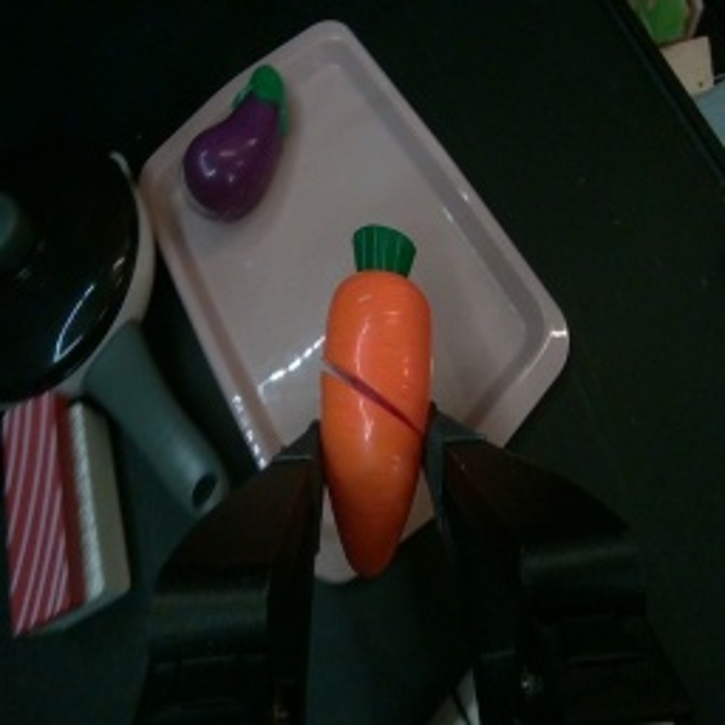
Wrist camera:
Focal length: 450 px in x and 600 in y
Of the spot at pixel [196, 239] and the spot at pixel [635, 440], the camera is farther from the spot at pixel [196, 239].
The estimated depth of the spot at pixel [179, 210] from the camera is 26.6cm.
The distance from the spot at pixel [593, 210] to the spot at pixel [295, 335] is 16.9cm.
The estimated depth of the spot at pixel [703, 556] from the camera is 19.5cm.
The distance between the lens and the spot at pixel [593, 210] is 24.0cm.
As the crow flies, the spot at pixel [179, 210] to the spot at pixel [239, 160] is 5.3cm.
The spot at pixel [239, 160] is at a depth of 23.9cm.
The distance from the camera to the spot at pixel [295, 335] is 23.9cm.
